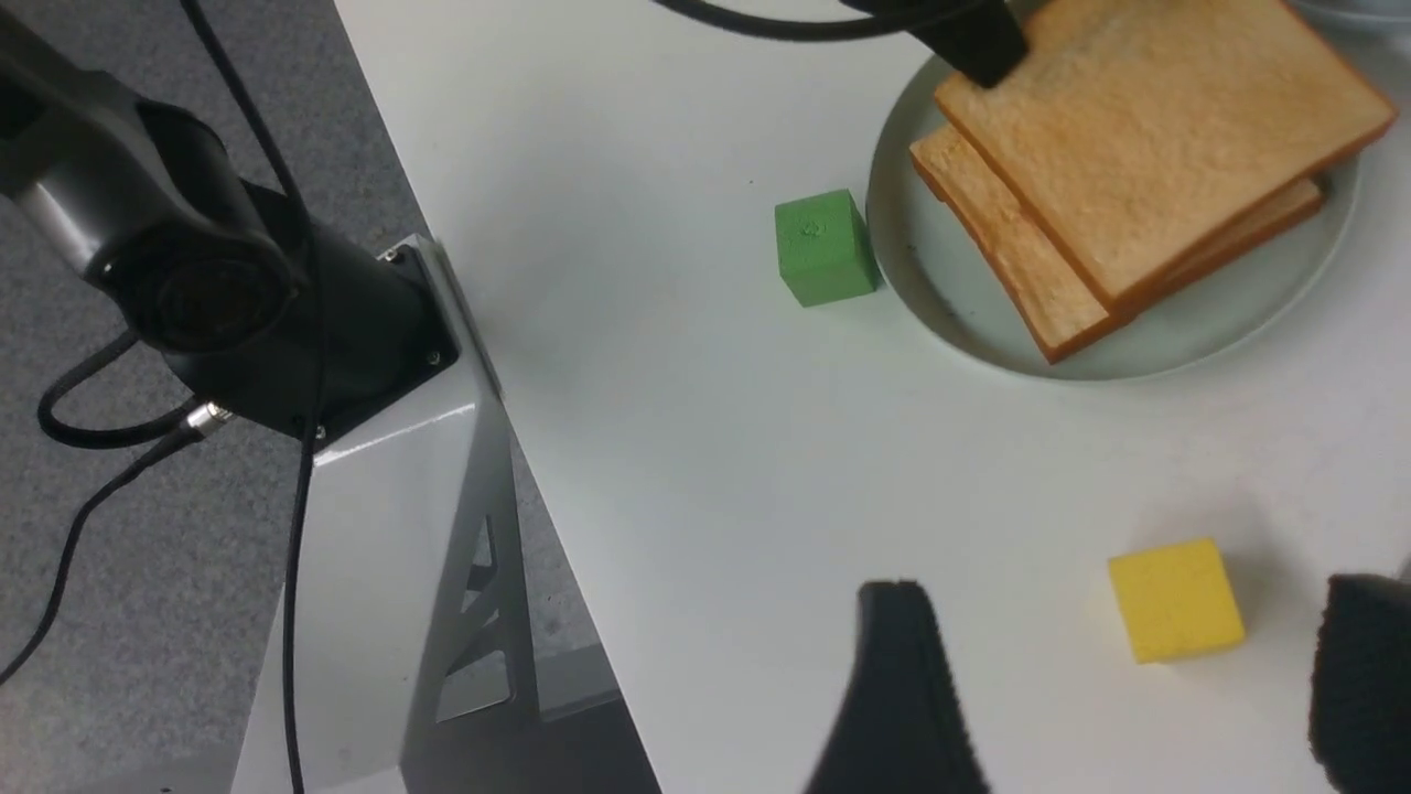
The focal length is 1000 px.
A hand reaching in from which edge of the photo is more likely to knock the yellow cube at pixel (1177, 604), left or right?
Answer: right
A hand sweeping in sideways from the left side of the frame would come level with which one first, the yellow cube at pixel (1177, 604) or the green cube at pixel (825, 249)?
Answer: the green cube
